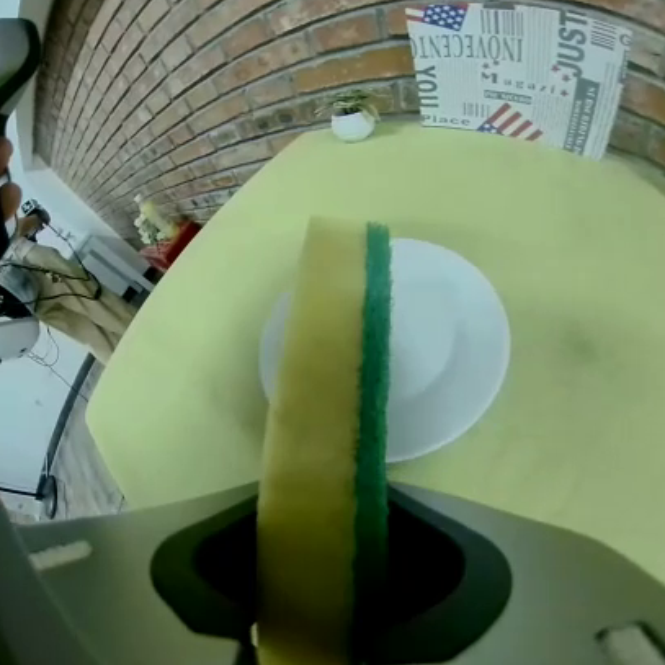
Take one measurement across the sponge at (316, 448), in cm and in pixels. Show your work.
Real span ≈ 4.2 cm
Endpoints: (265, 448), (384, 450)
Span in the image = sqrt((384 - 265)^2 + (450 - 448)^2) = 119 px
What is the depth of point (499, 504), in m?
0.099
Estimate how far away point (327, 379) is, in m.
0.092
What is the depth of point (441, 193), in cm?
19.7
